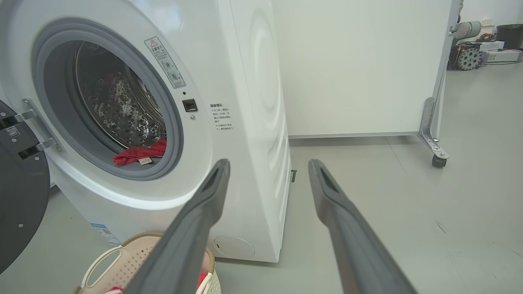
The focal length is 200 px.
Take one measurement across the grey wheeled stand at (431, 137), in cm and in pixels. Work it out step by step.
Physical span ≈ 24.7 cm
Edge pixels: (424, 106), (438, 167)
Span in pixels = √((438 - 424)² + (167 - 106)²) = 63 px
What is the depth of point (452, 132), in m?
0.887
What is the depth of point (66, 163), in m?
0.474
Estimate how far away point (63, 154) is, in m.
0.461
